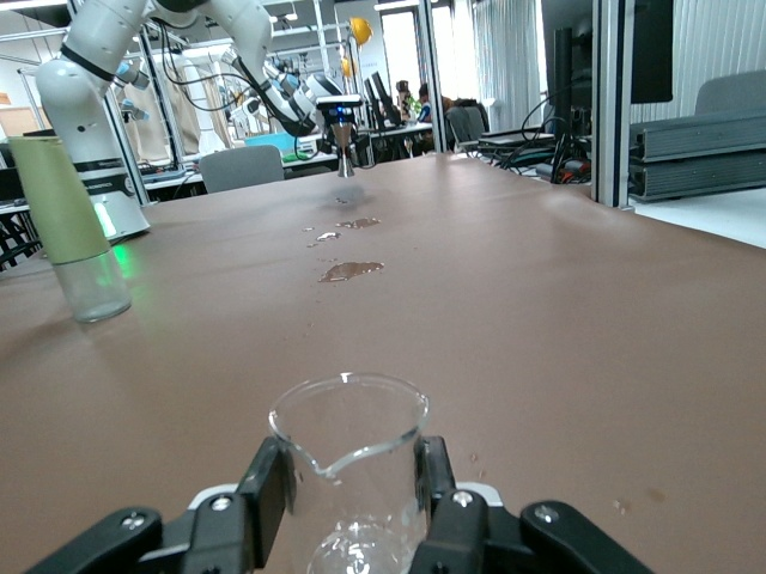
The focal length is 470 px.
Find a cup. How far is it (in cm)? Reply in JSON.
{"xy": [347, 429], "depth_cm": 17.3}
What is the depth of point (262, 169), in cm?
255.2
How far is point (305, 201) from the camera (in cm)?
124.3
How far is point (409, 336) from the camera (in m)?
0.44
